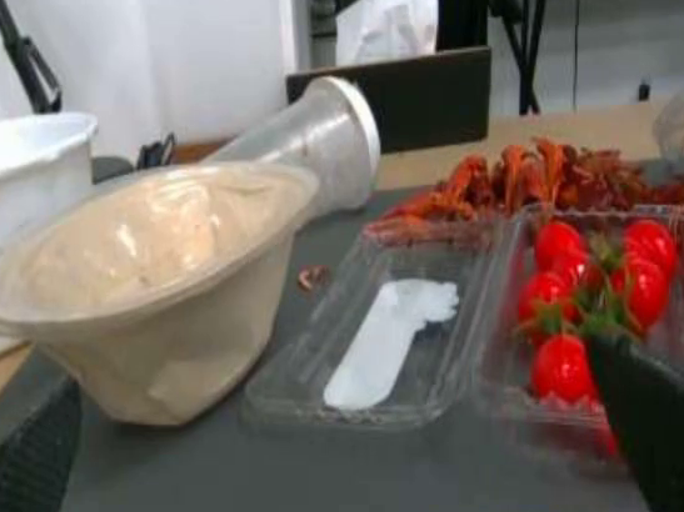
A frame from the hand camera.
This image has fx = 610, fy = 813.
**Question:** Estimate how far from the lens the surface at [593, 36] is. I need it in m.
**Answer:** Estimated at 2.691 m.

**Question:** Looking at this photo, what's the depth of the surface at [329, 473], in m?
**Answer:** 0.248 m, roughly.

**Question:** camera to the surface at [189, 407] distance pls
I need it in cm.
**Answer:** Roughly 27.9 cm from the viewpoint.

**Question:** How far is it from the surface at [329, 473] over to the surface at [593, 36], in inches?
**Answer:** It's about 108.5 in.

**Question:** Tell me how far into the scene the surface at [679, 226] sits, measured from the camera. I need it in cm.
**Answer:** Roughly 37.4 cm from the viewpoint.

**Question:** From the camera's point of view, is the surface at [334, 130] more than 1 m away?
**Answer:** No

